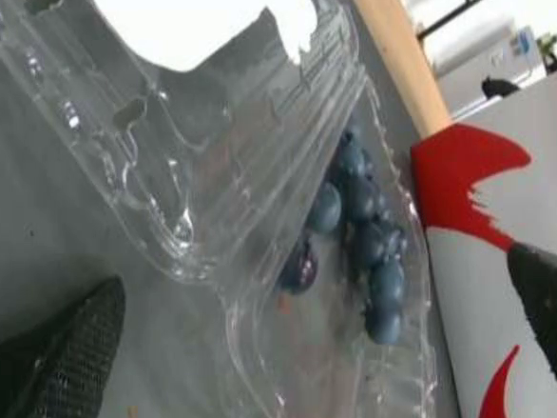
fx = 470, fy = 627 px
What's the depth of pixel (137, 10) in this frame in inches? Reply in plain English. Answer: The depth is 5.0 inches.
Let me know the depth of pixel (157, 261). Answer in inches. Reply in plain English. Answer: Maybe 5.5 inches.
How far does the camera sit from pixel (353, 402) in inches? Reply in plain English. Answer: Depth: 8.6 inches.
What's the camera depth reading for pixel (118, 354) in inches? Reply in plain English. Answer: 4.7 inches or so.
